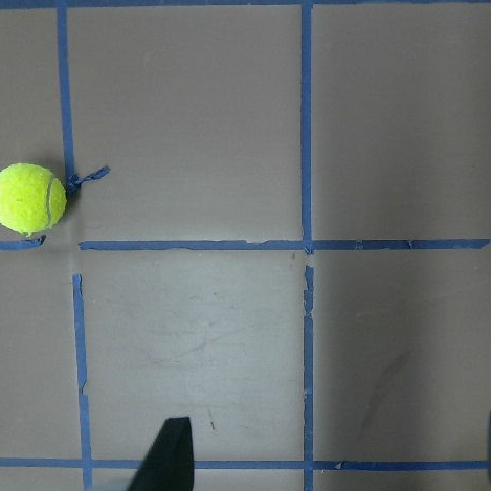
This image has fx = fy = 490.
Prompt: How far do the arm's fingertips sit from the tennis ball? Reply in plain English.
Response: The distance separating the tennis ball from the fingertips is 0.397 metres.

